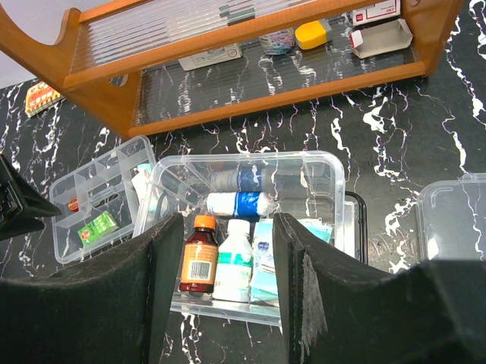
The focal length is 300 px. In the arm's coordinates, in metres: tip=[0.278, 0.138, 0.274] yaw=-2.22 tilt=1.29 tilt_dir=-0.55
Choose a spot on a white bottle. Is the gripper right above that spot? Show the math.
White bottle: at (233, 268)
Where the gripper would land: (301, 271)
Offset right in the picture ≈ -0.075 m
Offset up in the picture ≈ 0.002 m
Picture right, in the arm's axes = (cos(yaw), sin(yaw)) = (cos(-2.22), sin(-2.22)) = (-0.605, -0.797)
Picture up, in the arm's axes = (-sin(yaw), cos(yaw)) = (0.797, -0.605)
Move = offset right × picture right + offset up × picture up = -0.075 × (-0.605, -0.797) + 0.002 × (0.797, -0.605) = (0.047, 0.059) m
Target = tip + move = (0.278, 0.138) + (0.047, 0.059) = (0.325, 0.197) m
Distance to move = √(0.047² + 0.059²) = 0.075 m
Lined up (within 0.02 m)? 0.075 ≥ 0.02, so no
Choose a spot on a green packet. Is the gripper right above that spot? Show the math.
Green packet: at (103, 225)
Where the gripper would land: (301, 271)
Offset right in the picture ≈ -0.295 m
Offset up in the picture ≈ 0.080 m
Picture right, in the arm's axes = (cos(yaw), sin(yaw)) = (cos(-2.22), sin(-2.22)) = (-0.605, -0.797)
Picture up, in the arm's axes = (-sin(yaw), cos(yaw)) = (0.797, -0.605)
Move = offset right × picture right + offset up × picture up = -0.295 × (-0.605, -0.797) + 0.080 × (0.797, -0.605) = (0.242, 0.187) m
Target = tip + move = (0.278, 0.138) + (0.242, 0.187) = (0.520, 0.325) m
Distance to move = √(0.242² + 0.187²) = 0.306 m
Lined up (within 0.02 m)? 0.306 ≥ 0.02, so no
